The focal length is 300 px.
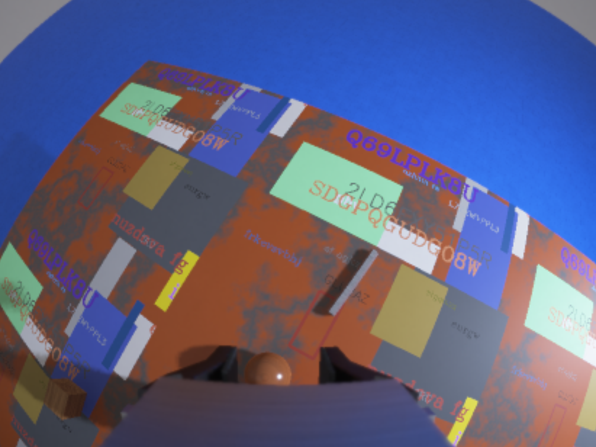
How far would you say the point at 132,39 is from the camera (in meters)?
1.65

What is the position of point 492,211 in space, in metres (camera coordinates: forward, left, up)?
(0.308, -0.233, 0.016)

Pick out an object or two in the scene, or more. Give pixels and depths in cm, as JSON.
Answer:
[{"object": "block", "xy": [64, 398], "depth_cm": 20.0}, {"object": "ball", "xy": [267, 370], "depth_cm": 21.4}]

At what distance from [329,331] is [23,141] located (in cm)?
220.9

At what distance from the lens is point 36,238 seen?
0.996ft

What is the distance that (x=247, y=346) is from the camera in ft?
0.85

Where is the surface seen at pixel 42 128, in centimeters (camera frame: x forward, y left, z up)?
(135.9, 161.6, 62.6)

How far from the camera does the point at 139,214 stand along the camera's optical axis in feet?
1.03

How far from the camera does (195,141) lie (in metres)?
0.35

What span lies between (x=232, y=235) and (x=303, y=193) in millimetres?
87

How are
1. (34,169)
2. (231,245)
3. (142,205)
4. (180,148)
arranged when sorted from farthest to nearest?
(34,169) > (180,148) > (142,205) > (231,245)

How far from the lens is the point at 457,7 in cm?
180.8

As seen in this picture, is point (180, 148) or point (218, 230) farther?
point (180, 148)

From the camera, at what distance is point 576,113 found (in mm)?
1367

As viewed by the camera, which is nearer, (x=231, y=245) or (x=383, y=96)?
(x=231, y=245)

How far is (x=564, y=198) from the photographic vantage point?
1103 mm

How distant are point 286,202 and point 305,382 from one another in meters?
0.18

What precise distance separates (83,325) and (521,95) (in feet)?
7.13
